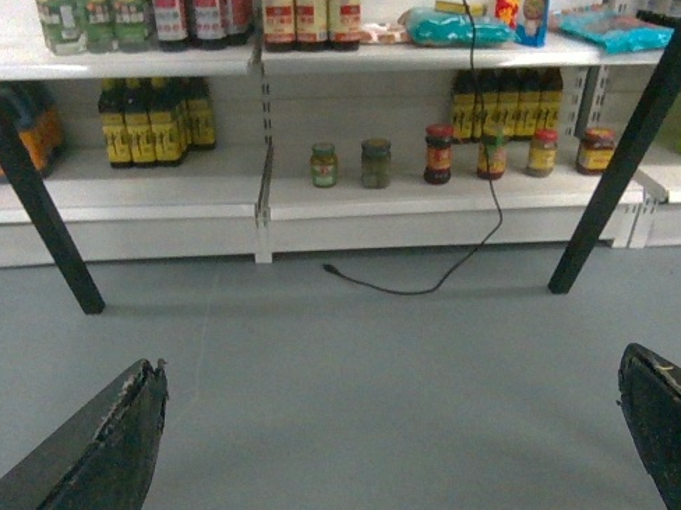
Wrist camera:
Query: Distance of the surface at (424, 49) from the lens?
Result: 124.7cm
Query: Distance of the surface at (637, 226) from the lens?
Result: 144.0cm
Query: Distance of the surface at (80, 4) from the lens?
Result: 116.8cm
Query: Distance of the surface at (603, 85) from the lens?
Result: 161.3cm
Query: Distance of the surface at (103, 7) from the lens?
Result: 118.5cm
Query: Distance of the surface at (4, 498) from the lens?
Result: 6.9cm
